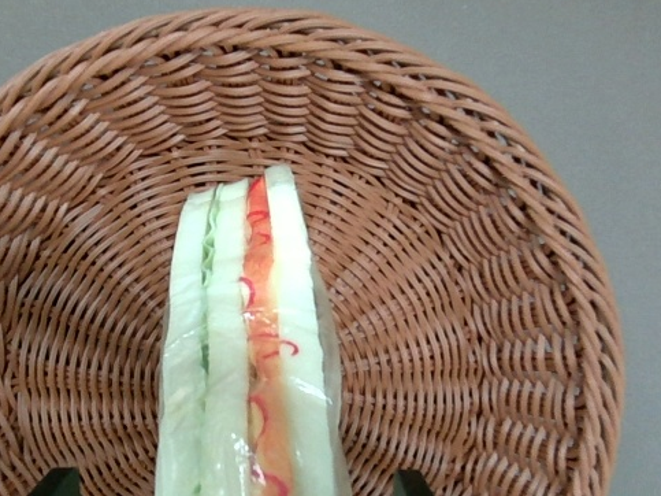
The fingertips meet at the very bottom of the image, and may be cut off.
Q: To get the tool pointing straight at the sandwich near (247, 384), which way do I go and by how much, in centimetres? Roughly is fine. Digits only. Positive means right and down.
A: (+0, -3)
